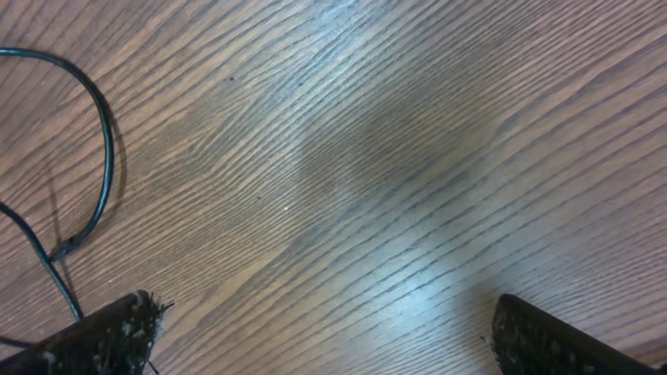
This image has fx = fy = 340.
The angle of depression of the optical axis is 72°.
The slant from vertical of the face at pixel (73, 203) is 90°.
